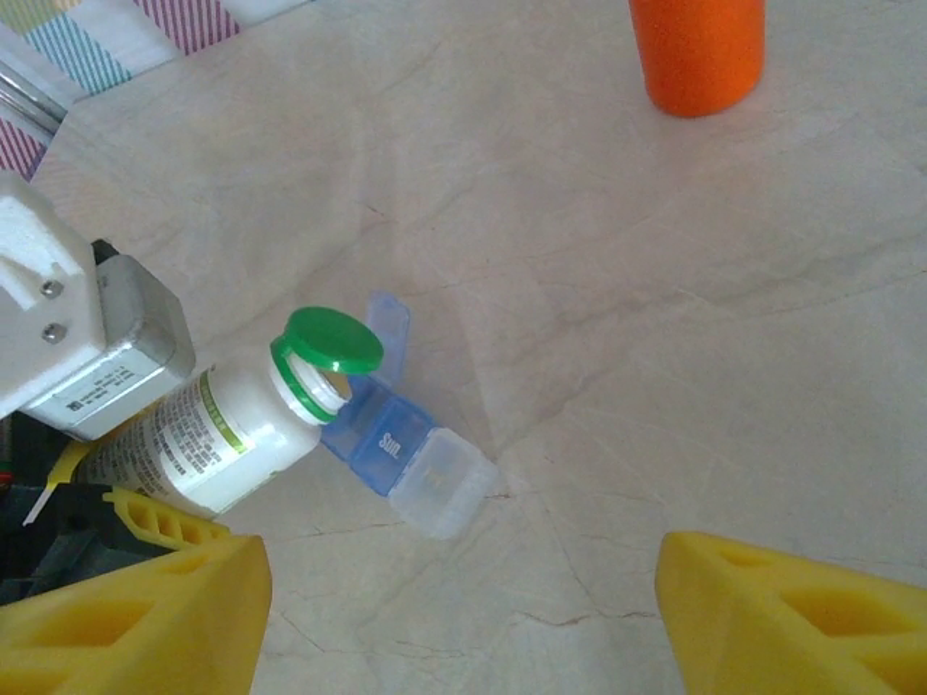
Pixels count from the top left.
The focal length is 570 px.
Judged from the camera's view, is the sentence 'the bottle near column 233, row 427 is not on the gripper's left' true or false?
False.
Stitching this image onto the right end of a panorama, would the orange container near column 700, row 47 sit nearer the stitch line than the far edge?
No.
